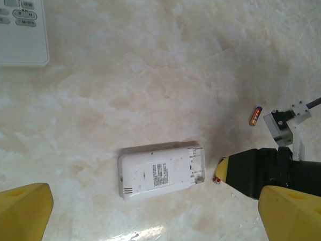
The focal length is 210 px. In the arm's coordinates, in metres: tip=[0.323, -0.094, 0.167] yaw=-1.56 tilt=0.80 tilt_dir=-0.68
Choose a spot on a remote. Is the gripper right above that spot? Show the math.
Remote: at (161, 171)
Going straight down, the gripper lands at: (75, 166)
Offset right in the picture: about 0.098 m
Offset up in the picture: about -0.009 m
Picture right, in the arm's axes = (cos(yaw), sin(yaw)) = (cos(-1.56), sin(-1.56)) = (0.011, -1.000)
Picture up, in the arm's axes = (-sin(yaw), cos(yaw)) = (1.000, 0.011)
Move = offset right * picture right + offset up * picture up = 0.098 * (0.011, -1.000) + (-0.009) * (1.000, 0.011) = (-0.008, -0.098) m
Target = tip + move = (0.323, -0.094) + (-0.008, -0.098) = (0.315, -0.192) m
Length of the move = sqrt((-0.008)^2 + (-0.098)^2) = 0.098 m
Lined up (within 0.02 m)? 0.098 >= 0.02, so no
